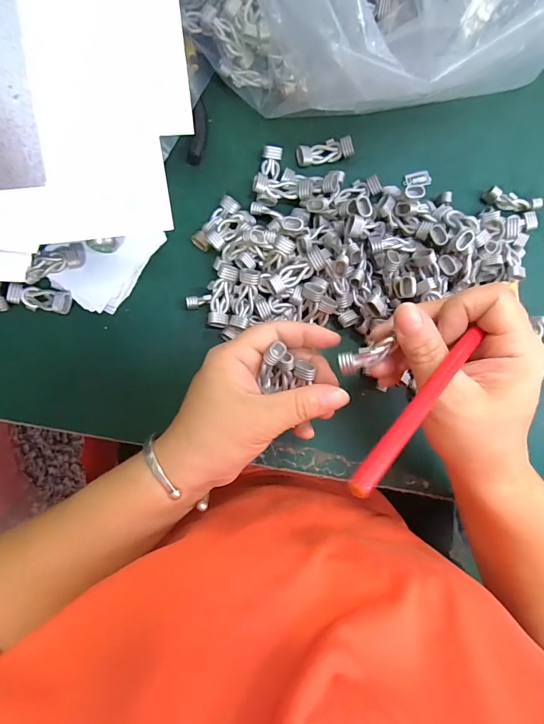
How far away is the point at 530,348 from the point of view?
193mm

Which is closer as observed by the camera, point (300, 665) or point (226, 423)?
point (300, 665)

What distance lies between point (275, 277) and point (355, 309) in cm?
6.9

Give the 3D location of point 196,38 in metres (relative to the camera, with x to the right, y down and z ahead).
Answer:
(-0.057, -0.243, 0.291)

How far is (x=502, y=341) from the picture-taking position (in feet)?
0.65

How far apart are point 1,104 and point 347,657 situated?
0.31 meters

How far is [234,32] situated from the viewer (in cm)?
28.9

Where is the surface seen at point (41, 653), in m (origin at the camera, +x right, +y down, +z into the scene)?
(-0.095, 0.120, 0.159)

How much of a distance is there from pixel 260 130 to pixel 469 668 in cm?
36.3

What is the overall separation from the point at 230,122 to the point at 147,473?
27.1cm

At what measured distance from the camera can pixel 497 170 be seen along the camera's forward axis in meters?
0.33

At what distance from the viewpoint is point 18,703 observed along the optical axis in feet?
0.46

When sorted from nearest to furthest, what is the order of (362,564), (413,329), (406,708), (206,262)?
1. (406,708)
2. (413,329)
3. (362,564)
4. (206,262)

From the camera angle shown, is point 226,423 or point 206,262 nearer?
point 226,423

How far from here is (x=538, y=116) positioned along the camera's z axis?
33.3 cm

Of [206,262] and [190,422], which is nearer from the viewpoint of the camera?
[190,422]

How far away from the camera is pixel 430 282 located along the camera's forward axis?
0.934 ft

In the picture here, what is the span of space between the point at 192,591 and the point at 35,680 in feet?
0.22

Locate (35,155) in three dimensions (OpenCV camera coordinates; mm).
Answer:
(-121, -106, 199)

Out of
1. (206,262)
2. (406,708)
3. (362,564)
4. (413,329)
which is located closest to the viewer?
(406,708)

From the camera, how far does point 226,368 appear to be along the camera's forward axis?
0.23m

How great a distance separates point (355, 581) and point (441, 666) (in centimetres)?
5.2

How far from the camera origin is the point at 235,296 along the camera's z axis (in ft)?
0.95
